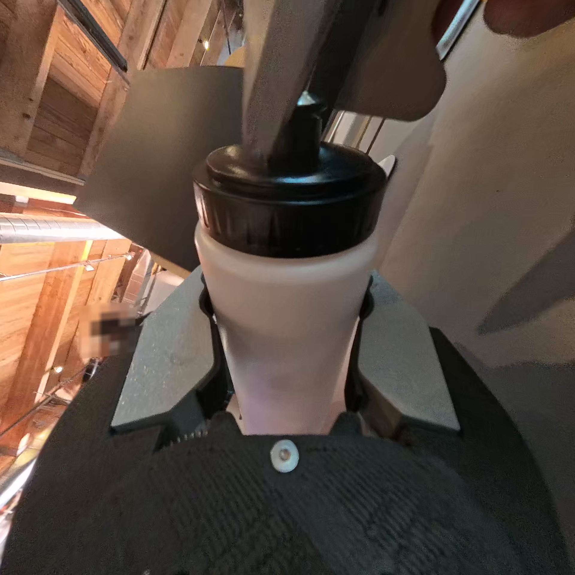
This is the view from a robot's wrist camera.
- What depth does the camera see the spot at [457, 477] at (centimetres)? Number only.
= 5.0
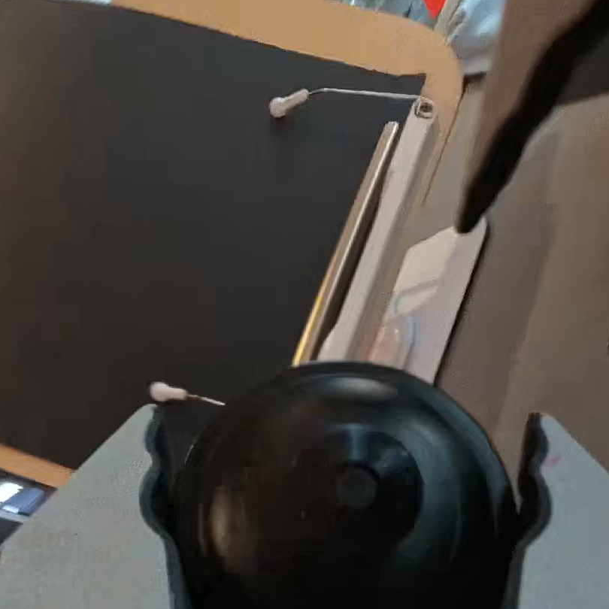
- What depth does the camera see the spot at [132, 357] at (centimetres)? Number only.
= 35.6
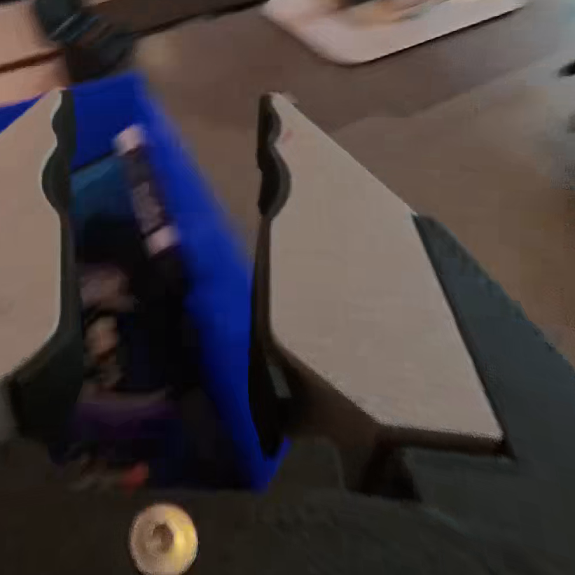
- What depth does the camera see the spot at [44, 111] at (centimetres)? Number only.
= 10.7
